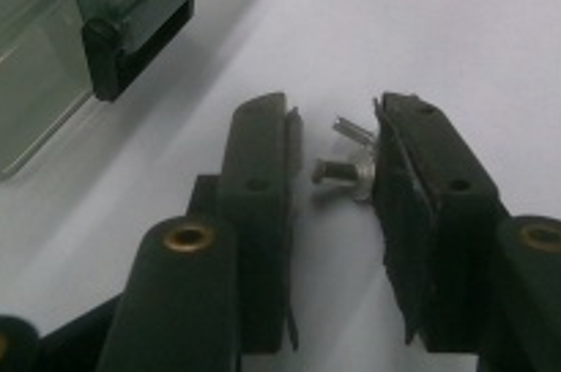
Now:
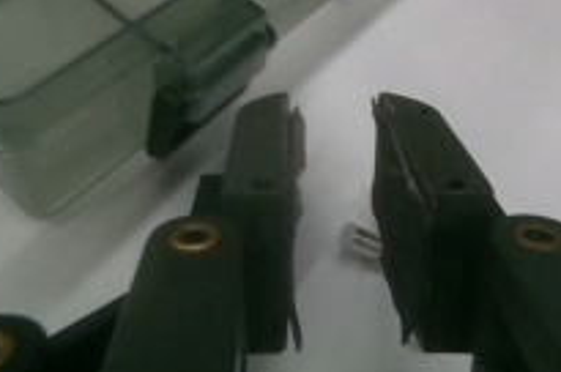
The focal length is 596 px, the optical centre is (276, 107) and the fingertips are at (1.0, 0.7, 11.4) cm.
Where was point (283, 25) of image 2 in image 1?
out of view
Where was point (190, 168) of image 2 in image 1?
[146, 110]
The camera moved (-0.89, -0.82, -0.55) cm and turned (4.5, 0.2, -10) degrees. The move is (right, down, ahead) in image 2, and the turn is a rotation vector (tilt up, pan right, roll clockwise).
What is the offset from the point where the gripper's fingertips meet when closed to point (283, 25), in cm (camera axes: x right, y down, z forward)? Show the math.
In image 1: out of view, so can't triangulate
Estimated depth: about 14.3 cm
Right of the camera = (x - centre x) * depth / focal length = (283 - 276) * 14.3 / 596 = 0.2 cm
Down from the camera = (y - centre y) * depth / focal length = (25 - 107) * 14.3 / 596 = -2.0 cm
From the fingertips = (right, down, depth) - fingertips = (0.2, -2.0, 14.3) - (1.0, 0.7, 11.4) = (-0.8, -2.7, 2.9) cm
Would the fingertips close on that exact spot? no
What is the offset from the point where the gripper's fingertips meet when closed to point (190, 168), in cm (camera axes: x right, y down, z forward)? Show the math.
In image 1: (146, 110)
Lens distortion: small
Without the rotation = (146, 110) rotated by (-4.5, -0.2, 10) degrees = (141, 134)
Shift in x = 141 - 190 = -49 px
Pixels from centre = 141 - 276 = -135 px
Depth = (focal length * move right - pixels from centre * move ahead) / shift = (596 * (-0.89) - (-135) * (-0.55)) / (-49) = (-530.44 - 74.25) / (-49) = -604.69 / (-49) = 12.3 cm
Right of the camera = (x - centre x) * depth / focal length = (190 - 276) * 12.3 / 596 = -1.8 cm
Down from the camera = (y - centre y) * depth / focal length = (168 - 107) * 12.3 / 596 = 1.3 cm
From the fingertips = (right, down, depth) - fingertips = (-1.8, 1.3, 12.3) - (1.0, 0.7, 11.4) = (-2.8, 0.6, 0.9) cm
Would the fingertips close on that exact spot? maybe
